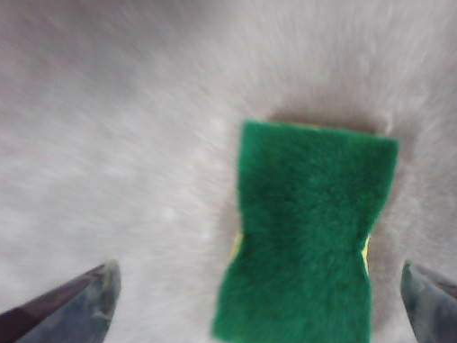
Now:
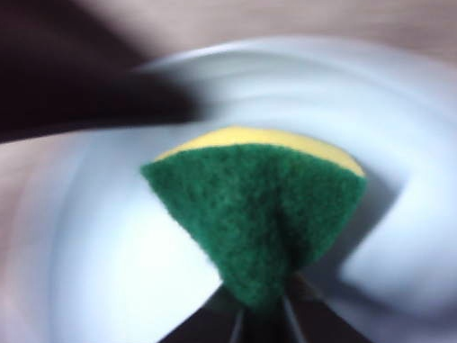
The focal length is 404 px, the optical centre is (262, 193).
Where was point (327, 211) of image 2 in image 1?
moved
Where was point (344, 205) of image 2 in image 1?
moved
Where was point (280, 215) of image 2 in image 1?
moved
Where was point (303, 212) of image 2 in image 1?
moved
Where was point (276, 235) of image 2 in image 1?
moved
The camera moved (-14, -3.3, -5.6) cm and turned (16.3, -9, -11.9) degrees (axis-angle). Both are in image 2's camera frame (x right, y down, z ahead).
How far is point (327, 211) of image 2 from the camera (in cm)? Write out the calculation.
Same point in image 1: it moved, so can't triangulate
Estimated depth ≈ 17.1 cm
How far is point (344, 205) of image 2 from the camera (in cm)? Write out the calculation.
Same point in image 1: it moved, so can't triangulate
Estimated depth ≈ 17.7 cm
